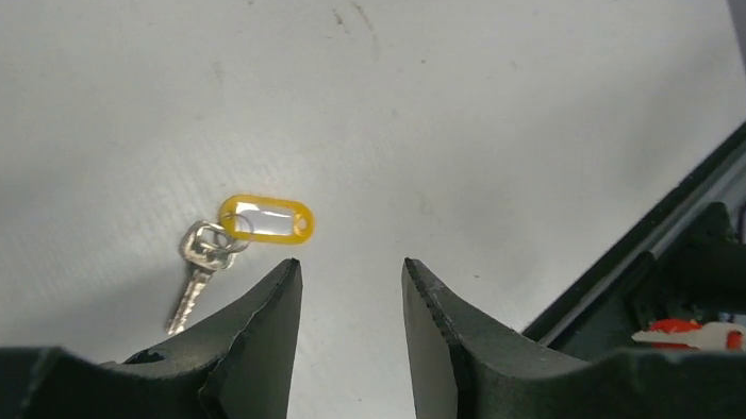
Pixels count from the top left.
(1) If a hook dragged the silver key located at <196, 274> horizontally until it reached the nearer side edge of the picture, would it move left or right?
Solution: left
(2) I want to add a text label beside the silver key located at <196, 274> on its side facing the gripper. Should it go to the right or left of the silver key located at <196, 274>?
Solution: right
